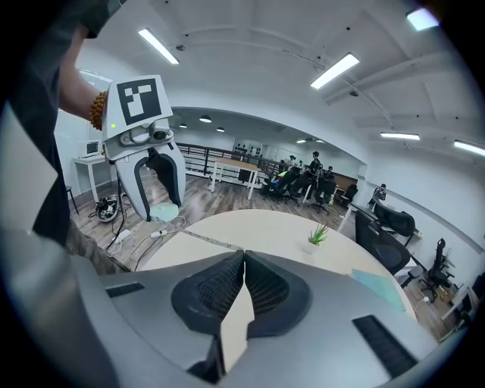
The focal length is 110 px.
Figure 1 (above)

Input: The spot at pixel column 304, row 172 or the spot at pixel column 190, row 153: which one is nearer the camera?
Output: spot at pixel column 304, row 172
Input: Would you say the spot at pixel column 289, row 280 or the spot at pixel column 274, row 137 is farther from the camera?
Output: spot at pixel column 274, row 137
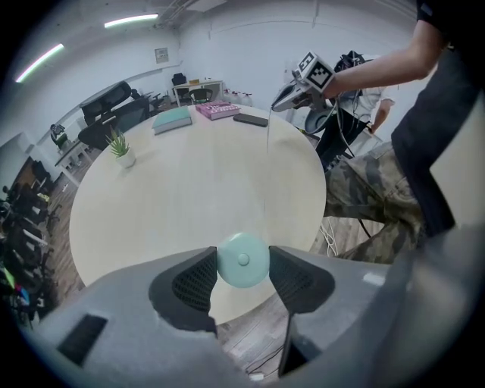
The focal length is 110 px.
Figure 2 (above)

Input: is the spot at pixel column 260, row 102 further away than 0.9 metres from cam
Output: Yes.
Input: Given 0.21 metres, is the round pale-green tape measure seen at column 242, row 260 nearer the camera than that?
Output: Yes.
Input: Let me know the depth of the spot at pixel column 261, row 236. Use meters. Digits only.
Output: 0.2
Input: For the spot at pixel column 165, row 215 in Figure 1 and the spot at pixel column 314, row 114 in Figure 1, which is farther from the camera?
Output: spot at pixel column 314, row 114 in Figure 1
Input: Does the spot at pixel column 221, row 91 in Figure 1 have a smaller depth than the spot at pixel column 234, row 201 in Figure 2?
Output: No.
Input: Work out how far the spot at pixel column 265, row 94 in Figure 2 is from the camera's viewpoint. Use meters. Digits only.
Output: 2.0
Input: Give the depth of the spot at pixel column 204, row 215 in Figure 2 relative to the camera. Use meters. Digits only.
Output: 0.2
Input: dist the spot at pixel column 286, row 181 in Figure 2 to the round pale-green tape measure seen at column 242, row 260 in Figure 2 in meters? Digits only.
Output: 0.2
